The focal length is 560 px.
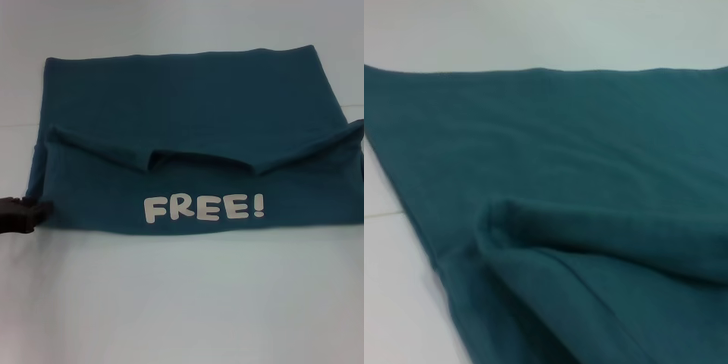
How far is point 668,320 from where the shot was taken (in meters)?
0.290

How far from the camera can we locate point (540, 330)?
0.888 feet

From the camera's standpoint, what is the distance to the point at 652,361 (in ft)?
0.869

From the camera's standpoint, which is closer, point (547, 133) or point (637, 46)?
point (547, 133)

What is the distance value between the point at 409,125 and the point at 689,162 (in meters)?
0.213

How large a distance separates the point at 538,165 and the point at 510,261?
11.6 cm

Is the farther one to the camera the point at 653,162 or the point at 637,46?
the point at 637,46

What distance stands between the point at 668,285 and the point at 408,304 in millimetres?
138

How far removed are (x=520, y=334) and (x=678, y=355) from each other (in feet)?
0.253

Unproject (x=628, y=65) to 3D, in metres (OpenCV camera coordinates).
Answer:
(0.088, -0.125, 0.605)

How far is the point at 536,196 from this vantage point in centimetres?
36.7

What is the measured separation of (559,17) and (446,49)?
20.3cm

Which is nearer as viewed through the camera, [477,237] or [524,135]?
[477,237]

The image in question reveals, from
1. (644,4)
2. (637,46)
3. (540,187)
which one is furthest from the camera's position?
(644,4)

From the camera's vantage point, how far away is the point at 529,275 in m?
0.289

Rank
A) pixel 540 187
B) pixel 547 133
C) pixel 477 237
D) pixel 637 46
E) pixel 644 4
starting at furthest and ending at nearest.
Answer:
pixel 644 4 > pixel 637 46 > pixel 547 133 > pixel 540 187 > pixel 477 237

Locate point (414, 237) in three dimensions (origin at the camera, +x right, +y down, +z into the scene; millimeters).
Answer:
(-72, 31, 317)

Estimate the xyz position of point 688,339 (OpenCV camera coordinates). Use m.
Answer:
(0.072, 0.079, 0.282)

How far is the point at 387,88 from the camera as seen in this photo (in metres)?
0.452

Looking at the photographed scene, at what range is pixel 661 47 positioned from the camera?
675 millimetres

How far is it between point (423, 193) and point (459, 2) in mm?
395

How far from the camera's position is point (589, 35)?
66.5cm

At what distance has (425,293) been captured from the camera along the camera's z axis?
28.4cm
